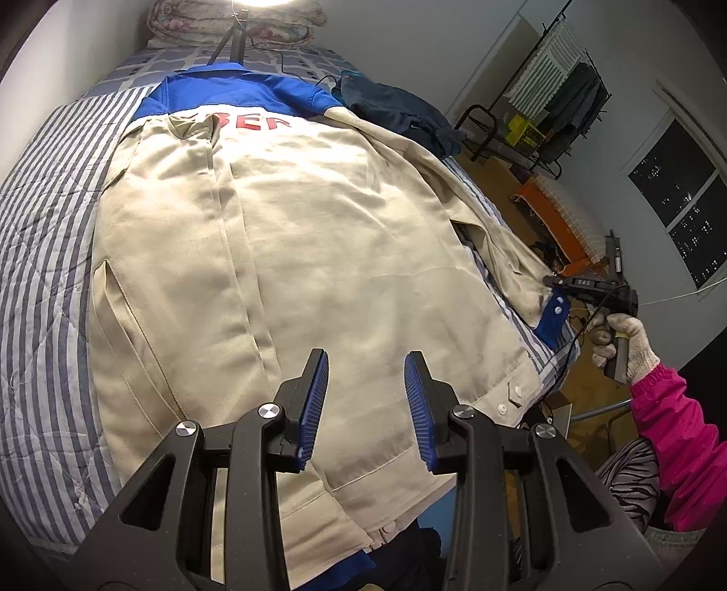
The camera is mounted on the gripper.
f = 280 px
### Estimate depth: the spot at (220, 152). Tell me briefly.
29.0 cm or so.

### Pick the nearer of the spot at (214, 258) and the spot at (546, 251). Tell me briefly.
the spot at (214, 258)

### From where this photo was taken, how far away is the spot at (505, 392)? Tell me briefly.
Roughly 27.0 cm from the viewpoint.

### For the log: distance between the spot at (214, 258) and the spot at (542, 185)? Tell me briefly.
Around 207.3 cm.

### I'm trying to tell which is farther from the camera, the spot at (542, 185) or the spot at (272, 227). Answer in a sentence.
The farther one is the spot at (542, 185).

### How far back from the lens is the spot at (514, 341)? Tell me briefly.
Close to 32.1 cm.

